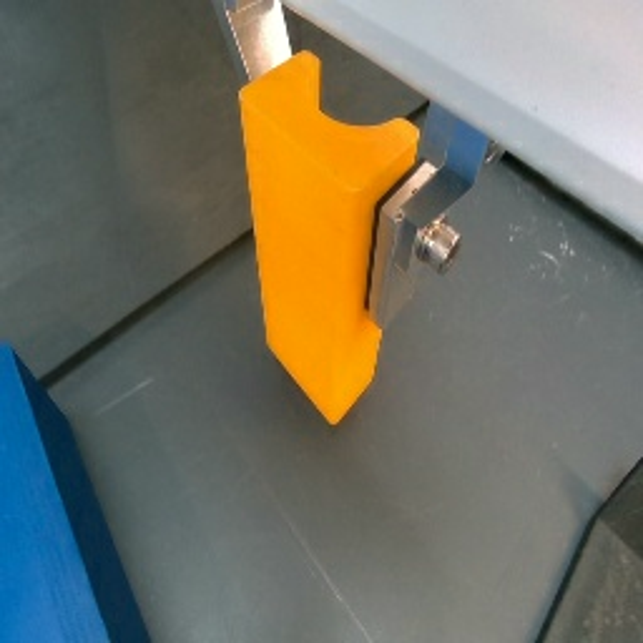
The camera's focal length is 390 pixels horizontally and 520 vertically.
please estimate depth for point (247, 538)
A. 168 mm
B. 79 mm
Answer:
A
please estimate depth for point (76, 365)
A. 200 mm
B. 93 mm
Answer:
A
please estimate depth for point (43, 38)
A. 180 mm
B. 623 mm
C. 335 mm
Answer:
A
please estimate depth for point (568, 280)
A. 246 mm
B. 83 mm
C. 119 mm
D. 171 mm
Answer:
A
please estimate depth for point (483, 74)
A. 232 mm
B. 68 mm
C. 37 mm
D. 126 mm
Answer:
B
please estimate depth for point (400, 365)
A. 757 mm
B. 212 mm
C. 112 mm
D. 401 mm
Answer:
B
